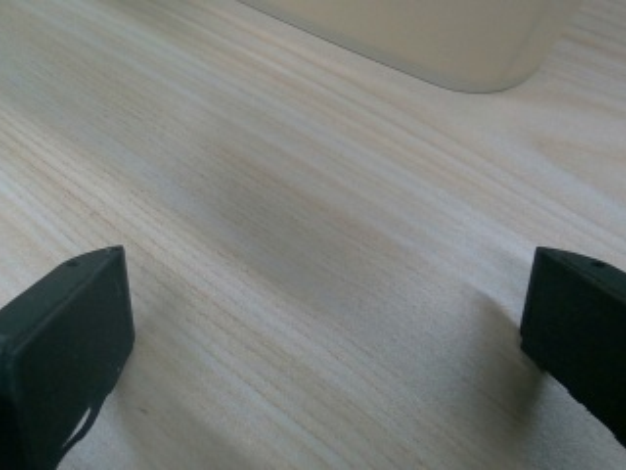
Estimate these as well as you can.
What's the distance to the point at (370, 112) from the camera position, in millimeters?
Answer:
130
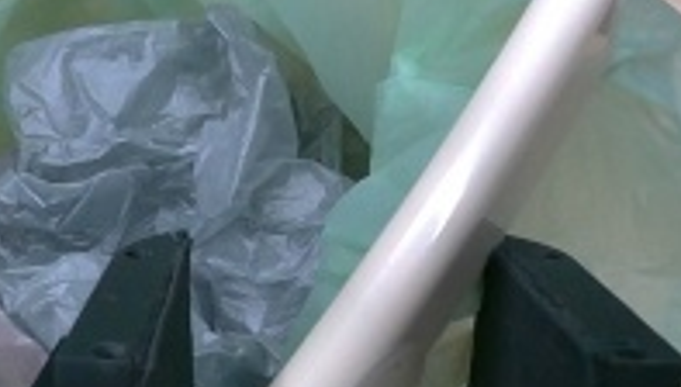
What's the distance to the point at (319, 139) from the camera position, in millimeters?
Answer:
182
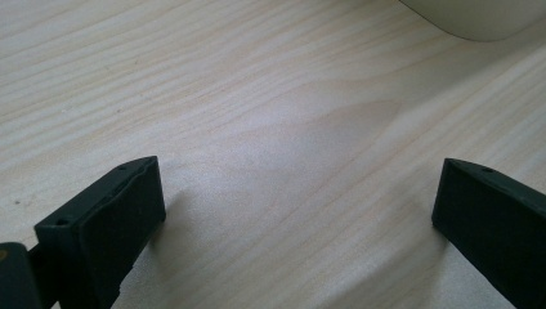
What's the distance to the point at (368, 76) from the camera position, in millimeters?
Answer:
124
